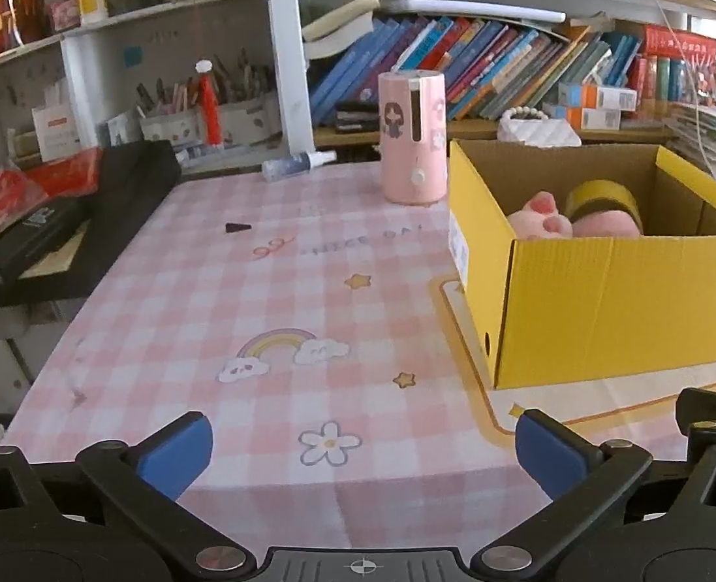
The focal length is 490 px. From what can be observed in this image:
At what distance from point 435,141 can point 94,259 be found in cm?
44.1

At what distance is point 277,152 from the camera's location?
0.87 meters

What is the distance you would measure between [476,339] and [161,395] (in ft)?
0.82

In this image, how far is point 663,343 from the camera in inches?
12.12

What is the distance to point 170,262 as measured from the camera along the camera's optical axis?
20.79 inches

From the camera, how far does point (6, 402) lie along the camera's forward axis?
1086mm

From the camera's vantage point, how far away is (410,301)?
1.414ft

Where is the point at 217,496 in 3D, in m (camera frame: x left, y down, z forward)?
(0.089, 0.128, 0.278)

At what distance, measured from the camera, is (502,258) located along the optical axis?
0.29 m

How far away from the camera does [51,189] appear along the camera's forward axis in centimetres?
64.8

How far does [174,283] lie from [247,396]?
0.20 m

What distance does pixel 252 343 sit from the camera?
0.40m

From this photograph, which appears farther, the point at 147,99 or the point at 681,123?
the point at 147,99

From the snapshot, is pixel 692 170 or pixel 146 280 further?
pixel 146 280

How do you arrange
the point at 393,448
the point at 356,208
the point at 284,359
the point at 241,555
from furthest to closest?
the point at 356,208 > the point at 284,359 > the point at 393,448 > the point at 241,555

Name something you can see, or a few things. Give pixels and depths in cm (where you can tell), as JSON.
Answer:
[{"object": "small clear bottle", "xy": [295, 166]}, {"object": "pink cylindrical container", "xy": [413, 138], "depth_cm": 56.1}]

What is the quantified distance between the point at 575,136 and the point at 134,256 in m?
0.67

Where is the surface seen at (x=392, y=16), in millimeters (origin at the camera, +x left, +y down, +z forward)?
(-58, -476, 749)
